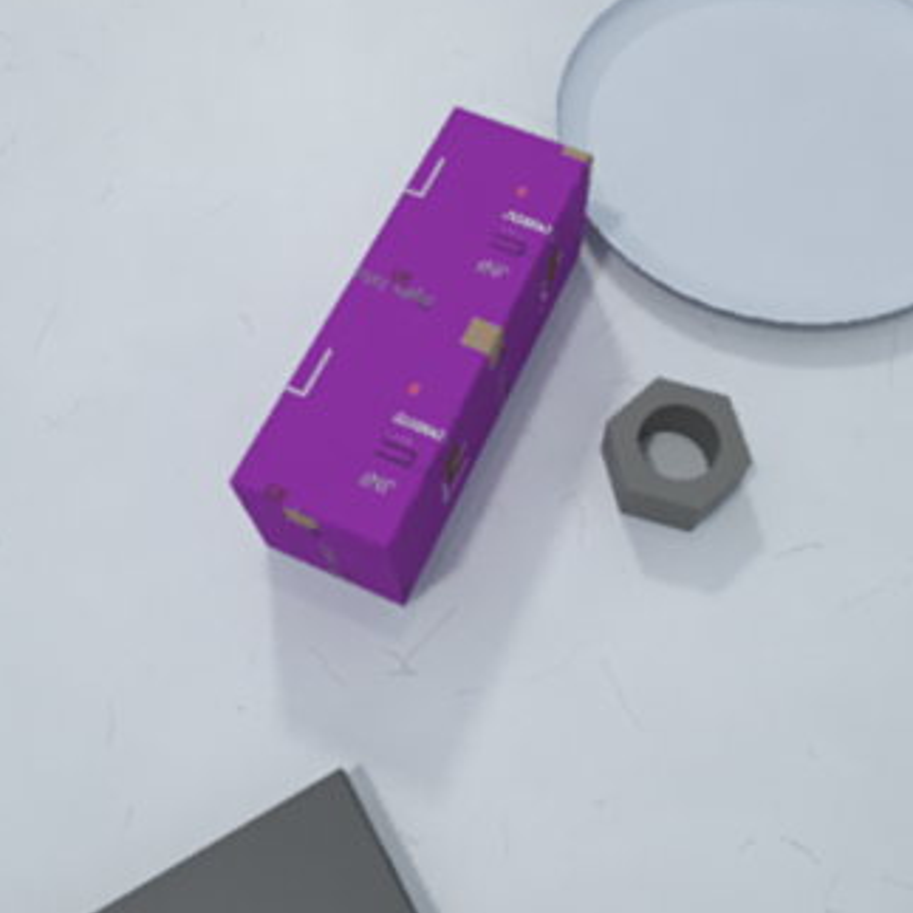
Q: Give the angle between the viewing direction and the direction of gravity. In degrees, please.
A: 24
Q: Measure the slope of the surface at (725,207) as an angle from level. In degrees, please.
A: 0
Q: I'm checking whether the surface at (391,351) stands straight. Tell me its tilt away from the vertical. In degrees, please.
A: 90
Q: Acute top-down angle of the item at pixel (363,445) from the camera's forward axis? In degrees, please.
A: 29
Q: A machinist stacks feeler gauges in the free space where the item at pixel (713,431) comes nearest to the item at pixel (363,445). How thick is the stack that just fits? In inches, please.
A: 1
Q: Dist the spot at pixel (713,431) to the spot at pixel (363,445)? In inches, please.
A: 4
